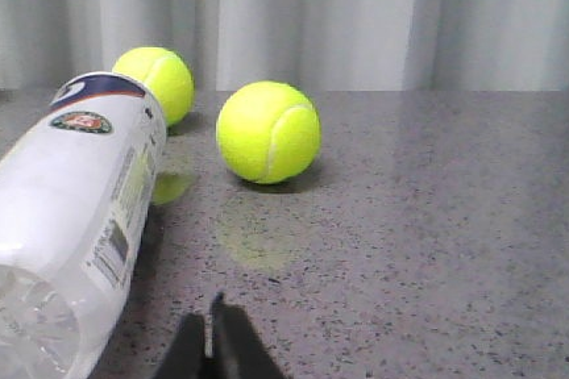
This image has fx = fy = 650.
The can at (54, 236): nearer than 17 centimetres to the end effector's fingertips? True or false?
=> true
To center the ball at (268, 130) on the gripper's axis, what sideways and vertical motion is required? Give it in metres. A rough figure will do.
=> right 0.04 metres, then down 0.04 metres
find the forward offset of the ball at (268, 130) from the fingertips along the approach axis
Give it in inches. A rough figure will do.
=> 11 inches
